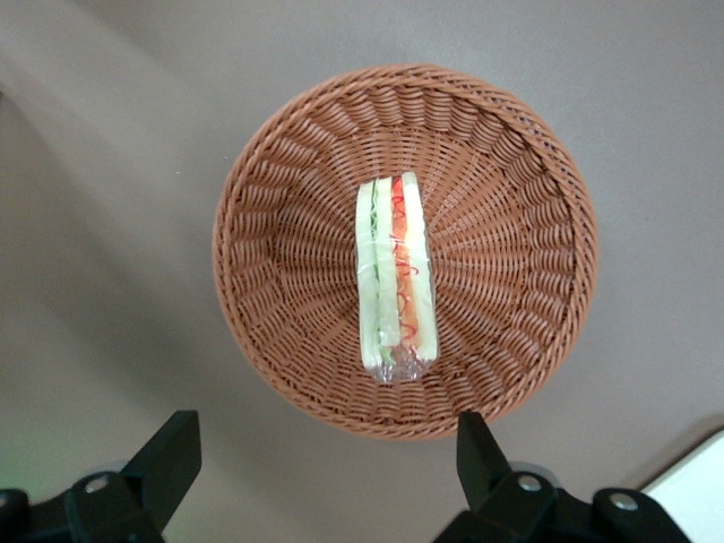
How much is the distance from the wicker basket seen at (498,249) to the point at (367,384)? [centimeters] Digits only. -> 16.5
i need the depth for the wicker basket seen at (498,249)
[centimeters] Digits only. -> 36.5
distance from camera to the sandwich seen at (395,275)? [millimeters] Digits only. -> 296
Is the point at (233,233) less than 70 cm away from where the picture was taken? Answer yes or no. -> Yes
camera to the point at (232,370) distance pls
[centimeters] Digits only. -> 43.4
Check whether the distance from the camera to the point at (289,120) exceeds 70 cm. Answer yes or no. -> No
